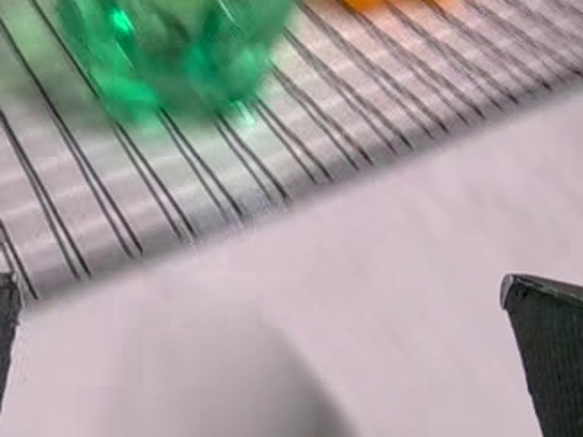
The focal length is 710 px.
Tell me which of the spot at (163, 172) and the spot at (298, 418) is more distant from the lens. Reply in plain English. The more distant is the spot at (163, 172).
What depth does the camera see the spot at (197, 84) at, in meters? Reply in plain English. Around 0.188 m.
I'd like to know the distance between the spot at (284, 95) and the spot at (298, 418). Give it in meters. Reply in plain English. 0.100 m or so.
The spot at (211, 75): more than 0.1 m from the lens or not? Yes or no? yes
